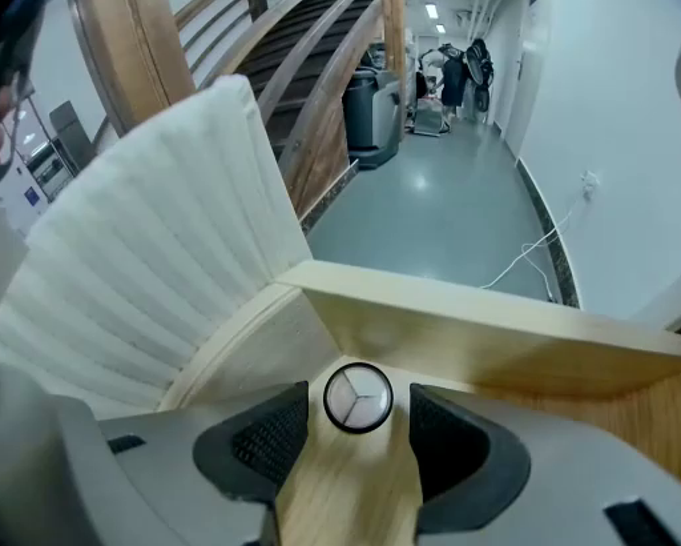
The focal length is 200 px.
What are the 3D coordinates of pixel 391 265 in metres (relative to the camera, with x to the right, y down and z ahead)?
(0.231, -0.035, 0.890)

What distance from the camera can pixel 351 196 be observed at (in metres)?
1.273

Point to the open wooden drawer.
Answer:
[495,330]

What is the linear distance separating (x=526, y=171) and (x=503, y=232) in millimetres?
881

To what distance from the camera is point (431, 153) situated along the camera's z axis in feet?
5.210

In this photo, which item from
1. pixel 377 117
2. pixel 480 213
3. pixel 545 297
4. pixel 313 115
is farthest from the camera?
pixel 377 117

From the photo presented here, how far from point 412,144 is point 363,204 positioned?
1.155 metres

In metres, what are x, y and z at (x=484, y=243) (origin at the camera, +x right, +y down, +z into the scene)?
(0.736, -0.166, 0.882)

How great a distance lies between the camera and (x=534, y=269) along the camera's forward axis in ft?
2.400

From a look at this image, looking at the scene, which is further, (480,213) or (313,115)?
(480,213)

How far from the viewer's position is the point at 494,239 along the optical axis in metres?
0.887

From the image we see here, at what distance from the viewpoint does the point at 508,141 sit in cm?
160.8

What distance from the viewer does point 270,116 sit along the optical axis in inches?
36.69

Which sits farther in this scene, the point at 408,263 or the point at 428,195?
the point at 428,195

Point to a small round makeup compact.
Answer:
(358, 396)

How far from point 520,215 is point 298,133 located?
1.359 meters

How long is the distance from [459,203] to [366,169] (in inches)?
29.17

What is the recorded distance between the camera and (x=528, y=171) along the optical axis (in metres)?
1.113

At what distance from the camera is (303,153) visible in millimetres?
902
